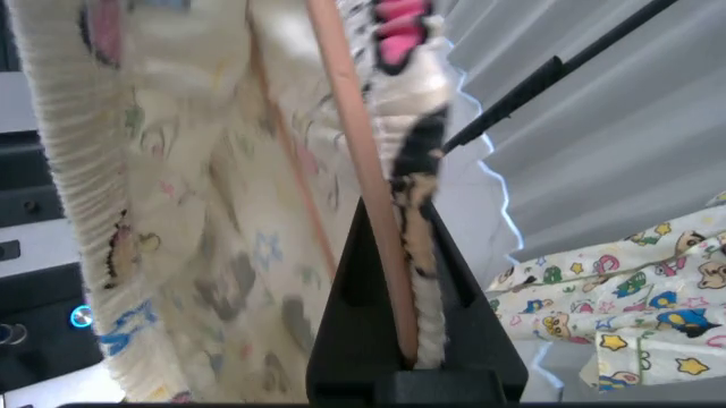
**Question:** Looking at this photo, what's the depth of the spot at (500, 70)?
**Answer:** About 147.2 centimeters.

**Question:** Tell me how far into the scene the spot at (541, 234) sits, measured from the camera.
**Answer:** It's 138.4 centimeters away.

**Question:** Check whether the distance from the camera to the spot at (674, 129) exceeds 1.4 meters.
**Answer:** No.

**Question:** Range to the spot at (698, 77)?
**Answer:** Its depth is about 95.1 centimeters.

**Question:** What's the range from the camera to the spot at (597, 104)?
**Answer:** Estimated at 117.5 centimeters.

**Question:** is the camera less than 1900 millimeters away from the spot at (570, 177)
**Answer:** Yes.

